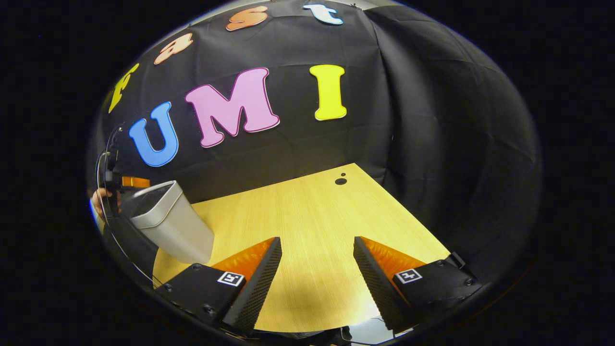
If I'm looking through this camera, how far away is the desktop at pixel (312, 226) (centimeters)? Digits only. 46.7
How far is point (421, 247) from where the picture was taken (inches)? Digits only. 11.3
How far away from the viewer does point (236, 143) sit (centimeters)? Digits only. 56.9
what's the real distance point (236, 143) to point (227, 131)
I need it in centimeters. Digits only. 6.8
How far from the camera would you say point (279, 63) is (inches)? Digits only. 16.2
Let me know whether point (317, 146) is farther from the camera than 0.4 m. Yes
